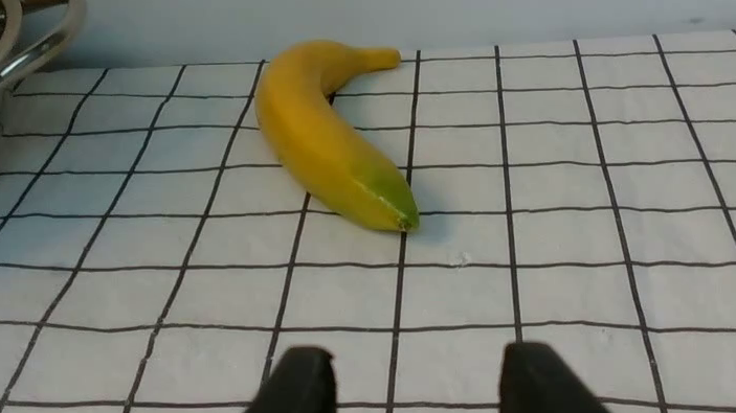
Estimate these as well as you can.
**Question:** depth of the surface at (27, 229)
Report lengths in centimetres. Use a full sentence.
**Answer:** From the look of it, the surface at (27, 229) is 46.8 cm from the camera.

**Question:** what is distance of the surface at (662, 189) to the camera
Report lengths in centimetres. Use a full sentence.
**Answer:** From the lens, the surface at (662, 189) is about 45.1 cm away.

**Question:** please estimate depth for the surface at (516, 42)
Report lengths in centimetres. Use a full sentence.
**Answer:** The surface at (516, 42) sits 59.6 cm from the camera.

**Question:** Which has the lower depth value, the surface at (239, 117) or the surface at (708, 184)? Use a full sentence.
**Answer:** The nearer to the camera, of the surface at (239, 117) and the surface at (708, 184), is the surface at (708, 184).

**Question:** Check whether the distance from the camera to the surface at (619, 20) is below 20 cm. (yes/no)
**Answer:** No.

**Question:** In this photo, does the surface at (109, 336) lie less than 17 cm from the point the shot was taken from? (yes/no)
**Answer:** No.

